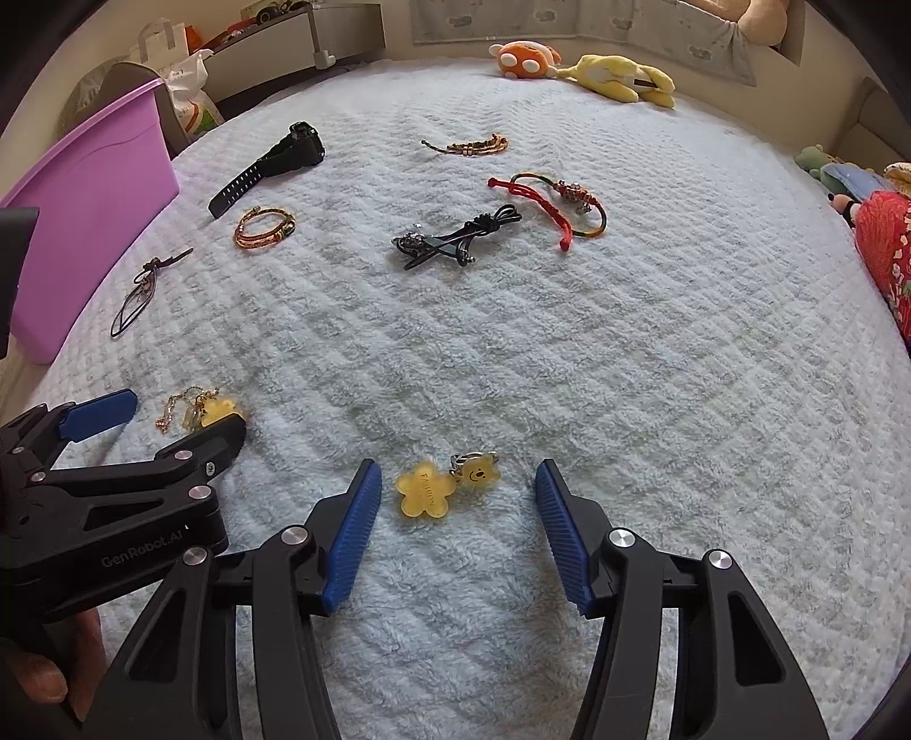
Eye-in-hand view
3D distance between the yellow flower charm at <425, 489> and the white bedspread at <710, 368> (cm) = 14.1
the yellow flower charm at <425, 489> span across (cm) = 2.0
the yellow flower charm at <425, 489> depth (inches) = 4.6
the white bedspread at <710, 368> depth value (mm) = 136
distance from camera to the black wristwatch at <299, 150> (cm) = 25.3
